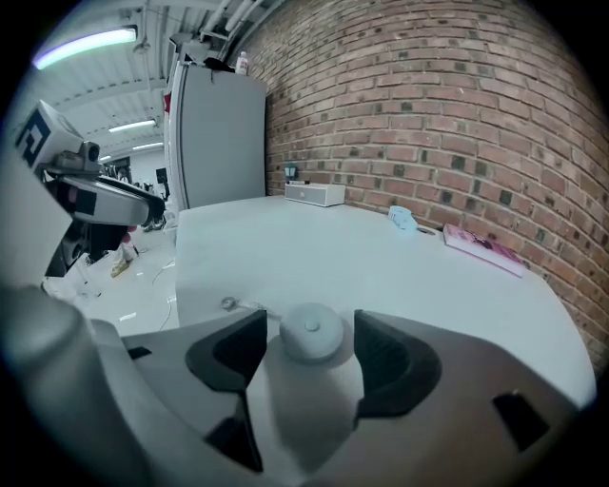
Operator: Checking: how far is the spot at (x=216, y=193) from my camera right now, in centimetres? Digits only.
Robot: 71.3
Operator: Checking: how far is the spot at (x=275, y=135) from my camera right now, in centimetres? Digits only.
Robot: 80.1
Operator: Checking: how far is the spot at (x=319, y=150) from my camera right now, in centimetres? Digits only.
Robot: 62.6
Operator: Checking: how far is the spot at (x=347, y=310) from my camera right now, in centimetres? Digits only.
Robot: 13.3
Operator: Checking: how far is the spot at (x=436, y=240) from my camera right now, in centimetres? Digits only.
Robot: 30.4
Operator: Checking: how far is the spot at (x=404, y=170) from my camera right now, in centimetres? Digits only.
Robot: 41.1
